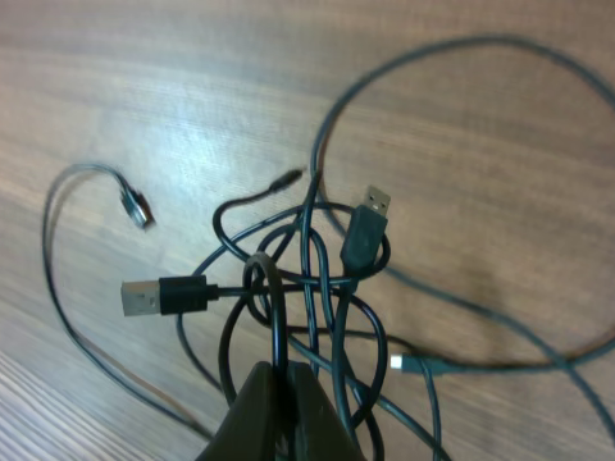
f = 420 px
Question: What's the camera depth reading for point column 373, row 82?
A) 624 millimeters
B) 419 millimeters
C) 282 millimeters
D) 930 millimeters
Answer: C

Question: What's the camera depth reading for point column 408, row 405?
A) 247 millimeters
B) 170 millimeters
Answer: A

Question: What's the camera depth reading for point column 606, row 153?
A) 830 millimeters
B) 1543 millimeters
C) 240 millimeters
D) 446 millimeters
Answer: C

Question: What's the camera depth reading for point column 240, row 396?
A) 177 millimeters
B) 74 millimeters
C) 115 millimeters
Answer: B

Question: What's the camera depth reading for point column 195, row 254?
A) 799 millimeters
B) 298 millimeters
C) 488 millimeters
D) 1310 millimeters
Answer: B

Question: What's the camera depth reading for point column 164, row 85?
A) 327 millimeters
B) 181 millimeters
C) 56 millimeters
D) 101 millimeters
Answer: A

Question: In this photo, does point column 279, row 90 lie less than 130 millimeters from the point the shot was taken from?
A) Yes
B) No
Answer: B

